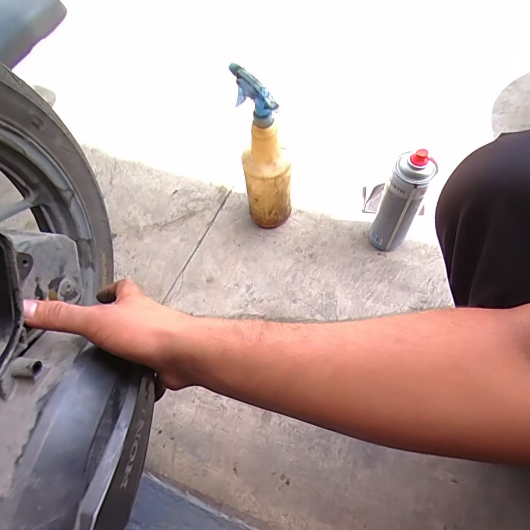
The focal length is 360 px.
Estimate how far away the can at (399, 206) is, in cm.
59.3
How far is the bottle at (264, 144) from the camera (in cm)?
60.9
